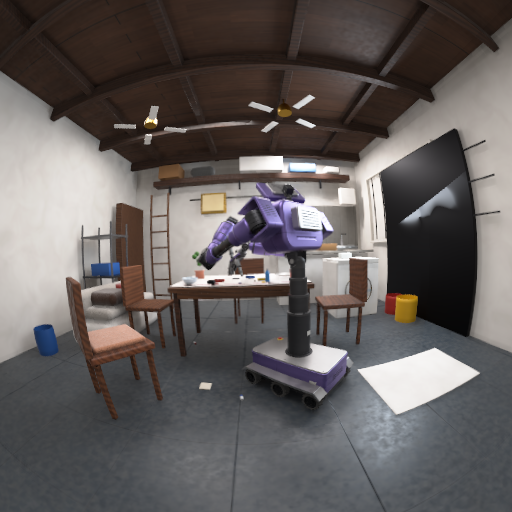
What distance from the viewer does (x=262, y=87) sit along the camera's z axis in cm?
227.9

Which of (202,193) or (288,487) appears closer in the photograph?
(288,487)

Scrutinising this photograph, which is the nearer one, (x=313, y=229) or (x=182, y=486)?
(x=182, y=486)

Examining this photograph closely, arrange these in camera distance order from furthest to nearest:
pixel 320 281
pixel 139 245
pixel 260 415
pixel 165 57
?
pixel 139 245
pixel 320 281
pixel 165 57
pixel 260 415

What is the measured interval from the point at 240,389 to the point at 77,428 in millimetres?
1231

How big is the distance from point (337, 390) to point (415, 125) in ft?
11.543

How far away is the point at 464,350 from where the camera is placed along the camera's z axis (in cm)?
134.6

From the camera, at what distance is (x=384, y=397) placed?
44.17 inches

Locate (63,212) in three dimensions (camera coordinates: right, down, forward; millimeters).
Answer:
(-2766, -625, 2282)

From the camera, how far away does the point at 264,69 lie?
1.745m

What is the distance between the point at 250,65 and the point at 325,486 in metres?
3.204

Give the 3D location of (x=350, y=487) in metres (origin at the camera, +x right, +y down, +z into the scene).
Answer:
(0.417, 1.021, 0.518)

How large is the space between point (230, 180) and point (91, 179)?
8.825ft

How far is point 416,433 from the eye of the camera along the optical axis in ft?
2.342

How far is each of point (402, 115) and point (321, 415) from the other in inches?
158.07

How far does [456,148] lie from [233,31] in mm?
2680

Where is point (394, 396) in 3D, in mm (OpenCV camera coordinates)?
(958, 972, 1100)

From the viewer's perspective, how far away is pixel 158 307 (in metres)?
2.160

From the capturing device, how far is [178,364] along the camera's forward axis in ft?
6.014

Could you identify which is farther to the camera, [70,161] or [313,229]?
[70,161]

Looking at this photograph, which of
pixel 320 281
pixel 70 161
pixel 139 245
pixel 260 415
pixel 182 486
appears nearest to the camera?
pixel 182 486

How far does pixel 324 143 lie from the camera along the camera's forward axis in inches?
154.27

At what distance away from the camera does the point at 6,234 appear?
1.287m
